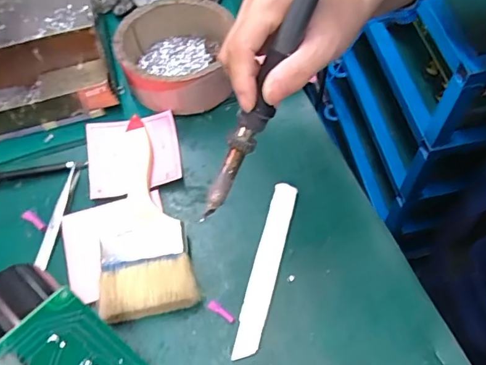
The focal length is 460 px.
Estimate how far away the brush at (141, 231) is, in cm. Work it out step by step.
Edges: (131, 118), (180, 310)
Actual span across the view ≈ 17.6 cm
Span in the image = √((180 − 131)² + (310 − 118)²) = 198 px
Distance = focal length × actual span / span in the image = 460 × 17.6 / 198 = 40.9 cm
